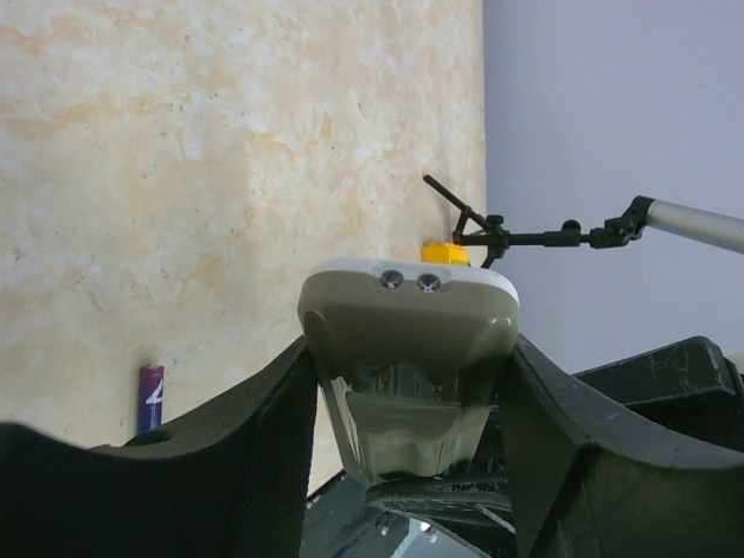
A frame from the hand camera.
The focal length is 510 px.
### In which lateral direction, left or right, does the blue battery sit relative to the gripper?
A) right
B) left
B

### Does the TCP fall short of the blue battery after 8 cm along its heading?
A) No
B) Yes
A

